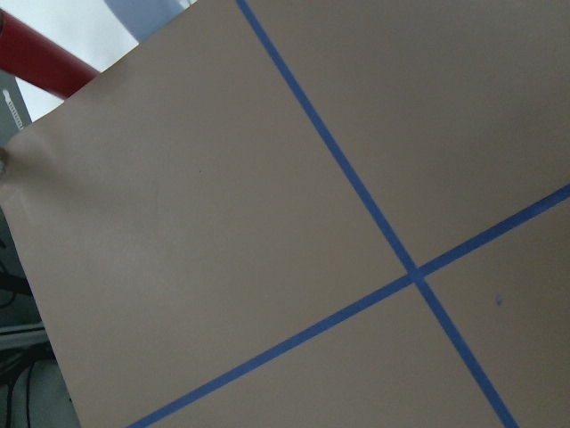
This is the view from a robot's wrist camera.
I want to know how far the point at x=241, y=230 is from the camera. Reply in plain English.
Answer:
The z-distance from the camera to the point at x=241, y=230 is 42.4 cm.
Estimate the distance from the camera to the point at x=474, y=275. Reply in plain English.
Answer:
The point at x=474, y=275 has a depth from the camera of 36.0 cm.
What distance is the point at x=386, y=281 from the camera at? Reply in plain English.
Answer:
The distance between the camera and the point at x=386, y=281 comes out to 37.9 cm.
Determine the distance from the point at x=303, y=235 to the point at x=48, y=152. Reply in plain English.
Answer:
A straight line from the point at x=303, y=235 to the point at x=48, y=152 would be 33.5 cm long.
How long would a straight line from the point at x=386, y=281 to the point at x=474, y=275 be? Reply in plain English.
Answer:
In the real scene, the point at x=386, y=281 and the point at x=474, y=275 are separated by 7.4 cm, point to point.
Quick check: how far is the point at x=430, y=269 from the point at x=241, y=230? Reply in plain English.
Answer:
The point at x=241, y=230 lies at a distance from the point at x=430, y=269 of about 18.6 cm.
What depth would a depth sensor at the camera report for the point at x=293, y=58? Reply in plain English.
Answer:
Judging by eye, the point at x=293, y=58 is 43.4 cm from the camera.
Could you estimate how far the point at x=303, y=235 is from the camera? Reply in plain English.
Answer:
From the viewpoint of this photo, the point at x=303, y=235 is 40.6 cm away.
